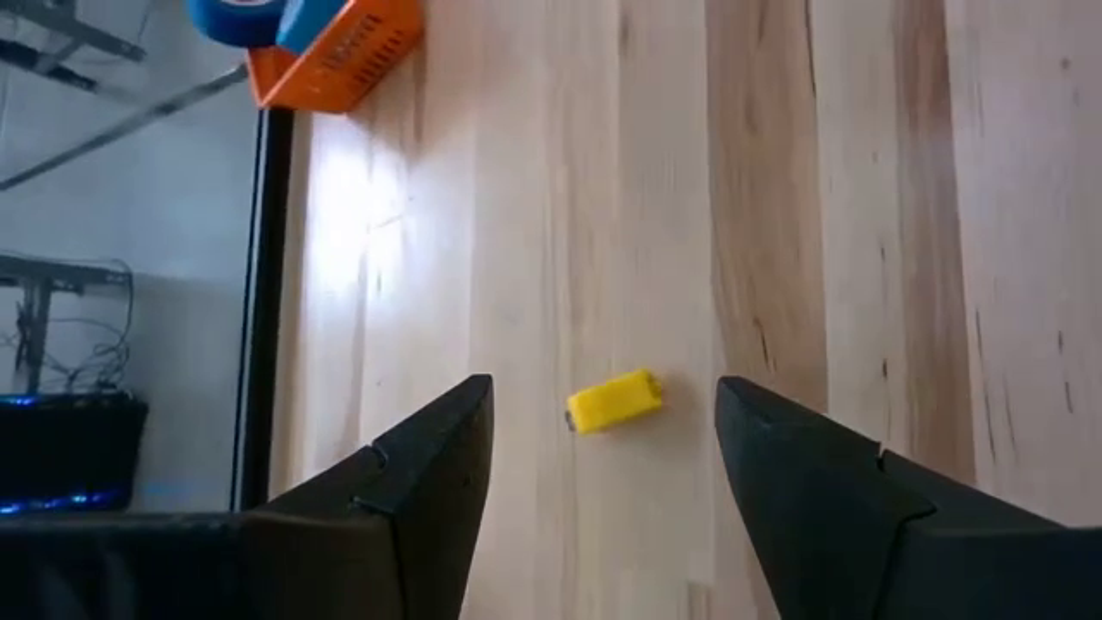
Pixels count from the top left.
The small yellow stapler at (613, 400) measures 0.7 inches across.
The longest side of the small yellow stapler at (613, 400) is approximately 1.7 inches.
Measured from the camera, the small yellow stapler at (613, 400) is 9.3 inches away.
